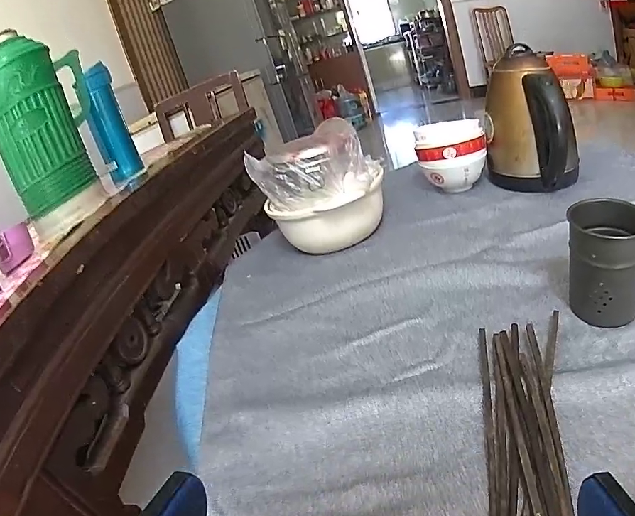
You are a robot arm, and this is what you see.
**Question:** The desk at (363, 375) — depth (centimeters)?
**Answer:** 39.7cm

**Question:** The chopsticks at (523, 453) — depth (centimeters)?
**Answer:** 25.6cm

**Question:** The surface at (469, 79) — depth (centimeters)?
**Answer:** 426.9cm

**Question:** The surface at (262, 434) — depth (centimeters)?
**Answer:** 37.1cm

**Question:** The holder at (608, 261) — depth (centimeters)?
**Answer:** 31.1cm

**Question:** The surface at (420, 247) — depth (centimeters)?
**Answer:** 56.9cm

